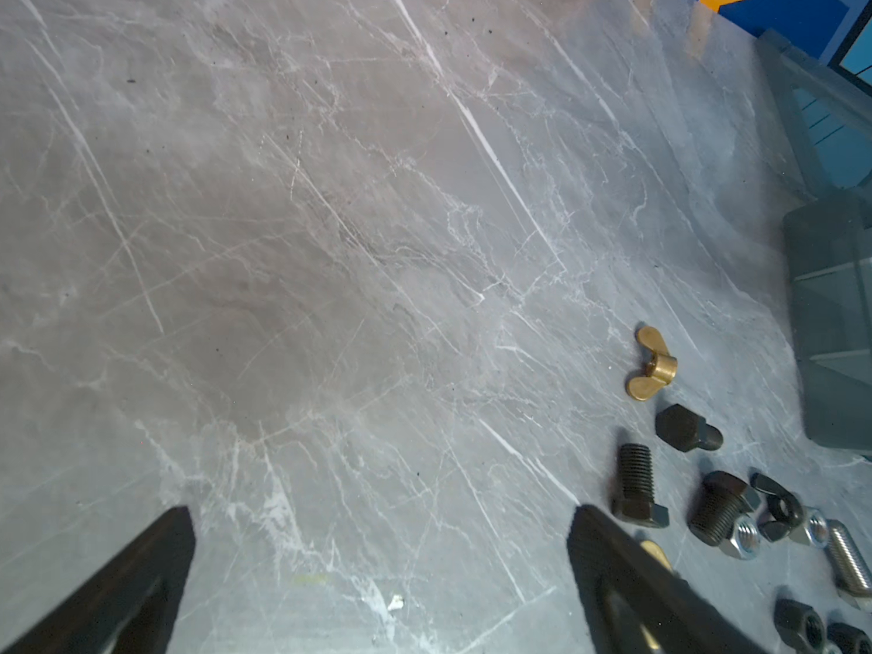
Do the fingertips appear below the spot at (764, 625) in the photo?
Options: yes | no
no
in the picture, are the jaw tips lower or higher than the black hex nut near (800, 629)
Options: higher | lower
higher
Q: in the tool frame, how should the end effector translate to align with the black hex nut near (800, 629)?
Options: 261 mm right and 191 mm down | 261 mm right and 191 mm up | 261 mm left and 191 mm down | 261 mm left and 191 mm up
261 mm right and 191 mm down
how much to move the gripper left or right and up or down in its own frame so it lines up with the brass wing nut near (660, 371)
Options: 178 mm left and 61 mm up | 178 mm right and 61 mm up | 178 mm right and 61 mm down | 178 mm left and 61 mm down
178 mm right and 61 mm down
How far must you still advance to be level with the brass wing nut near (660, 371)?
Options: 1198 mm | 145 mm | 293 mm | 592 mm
145 mm
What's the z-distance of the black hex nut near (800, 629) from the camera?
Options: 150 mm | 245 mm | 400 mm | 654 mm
245 mm
